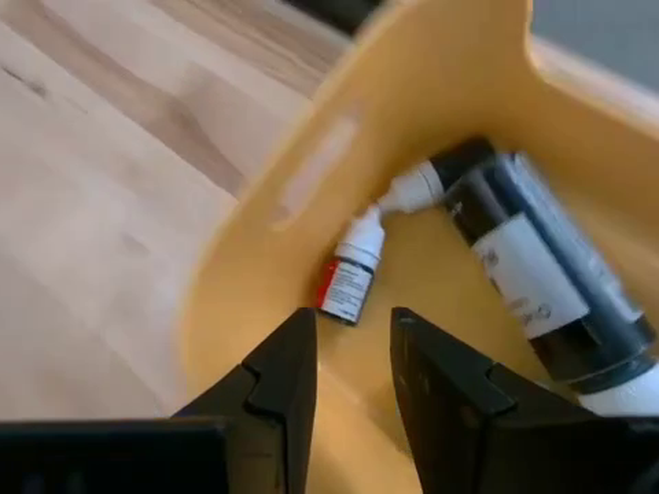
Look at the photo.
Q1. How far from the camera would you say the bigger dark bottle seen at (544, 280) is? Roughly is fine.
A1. It's roughly 14 cm from the lens.

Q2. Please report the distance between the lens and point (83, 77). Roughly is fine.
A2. I'd estimate 24 cm.

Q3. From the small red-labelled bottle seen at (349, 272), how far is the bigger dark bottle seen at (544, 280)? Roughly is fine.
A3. It's about 7 cm.

